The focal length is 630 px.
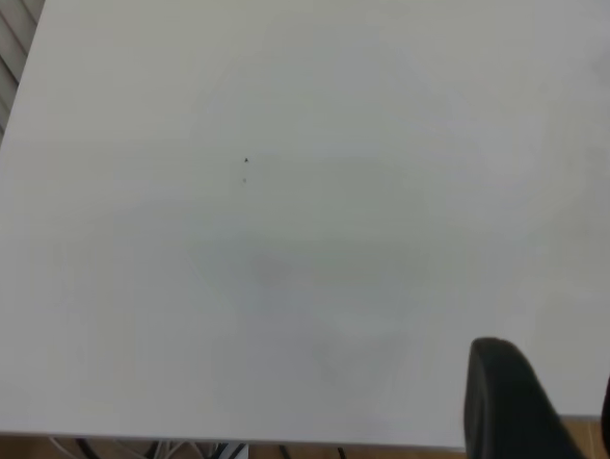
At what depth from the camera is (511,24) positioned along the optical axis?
62.9cm

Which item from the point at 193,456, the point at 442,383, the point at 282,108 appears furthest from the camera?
the point at 193,456

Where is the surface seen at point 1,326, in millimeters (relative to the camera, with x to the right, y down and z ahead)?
(-236, 75, 504)

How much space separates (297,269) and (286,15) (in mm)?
276

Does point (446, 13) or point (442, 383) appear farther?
point (446, 13)

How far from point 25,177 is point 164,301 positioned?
0.176 m

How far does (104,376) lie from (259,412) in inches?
4.74

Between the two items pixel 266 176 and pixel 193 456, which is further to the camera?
pixel 193 456

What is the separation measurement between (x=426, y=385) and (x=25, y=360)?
303 millimetres

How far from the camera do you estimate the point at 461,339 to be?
48.7 cm

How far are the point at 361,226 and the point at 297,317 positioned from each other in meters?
0.096

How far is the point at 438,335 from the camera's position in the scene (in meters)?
0.489

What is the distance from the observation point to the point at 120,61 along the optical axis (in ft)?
2.037

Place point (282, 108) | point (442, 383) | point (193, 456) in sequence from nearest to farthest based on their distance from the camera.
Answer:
point (442, 383) < point (282, 108) < point (193, 456)

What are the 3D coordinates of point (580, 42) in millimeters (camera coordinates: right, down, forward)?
(265, -180, 616)

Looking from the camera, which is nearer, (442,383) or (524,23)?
(442,383)

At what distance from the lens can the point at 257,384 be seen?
477mm

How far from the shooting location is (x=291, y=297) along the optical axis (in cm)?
50.7

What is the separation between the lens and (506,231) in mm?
527

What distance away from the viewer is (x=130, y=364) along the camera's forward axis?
0.487m

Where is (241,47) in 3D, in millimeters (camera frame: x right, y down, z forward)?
(-61, -177, 625)

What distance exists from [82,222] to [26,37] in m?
0.619

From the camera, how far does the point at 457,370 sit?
47.7cm
